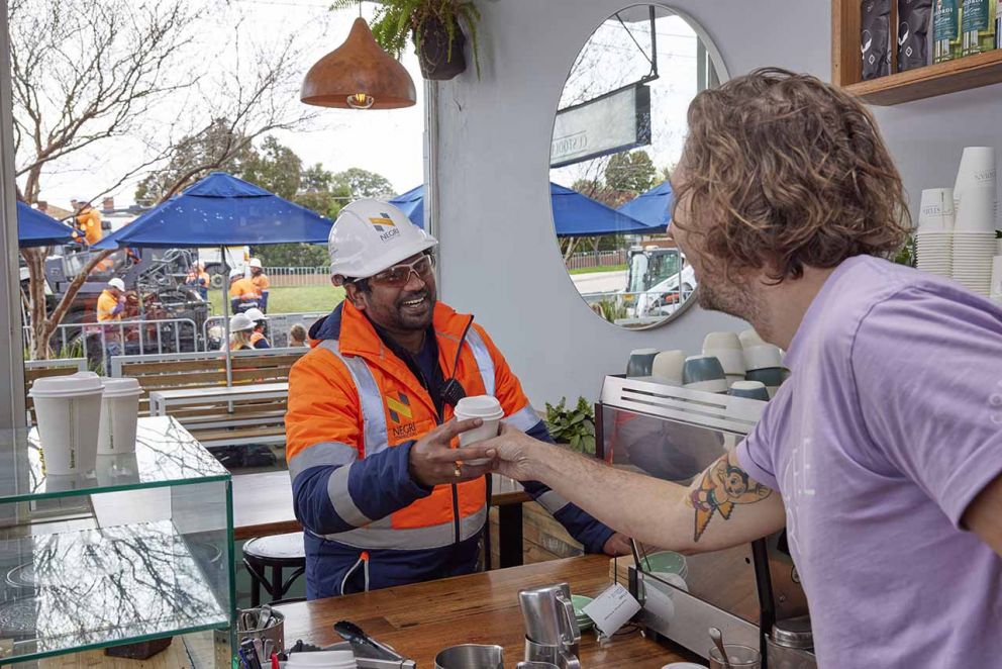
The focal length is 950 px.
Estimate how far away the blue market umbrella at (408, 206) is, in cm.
573.4
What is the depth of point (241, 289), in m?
5.31
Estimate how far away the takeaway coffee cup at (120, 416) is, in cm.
166.0
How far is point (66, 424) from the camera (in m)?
1.51
